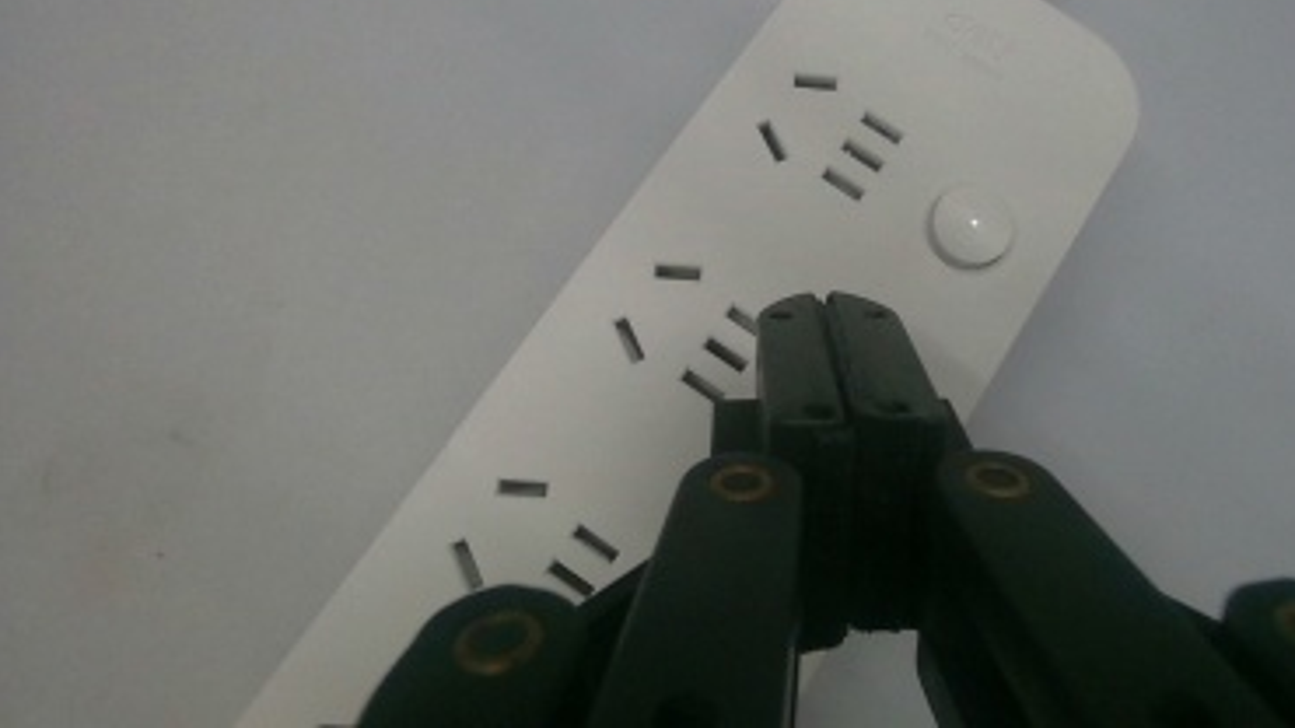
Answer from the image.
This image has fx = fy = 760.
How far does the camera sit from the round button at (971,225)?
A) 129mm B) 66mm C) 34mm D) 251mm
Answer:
A)
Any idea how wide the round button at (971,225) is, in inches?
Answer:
0.5in
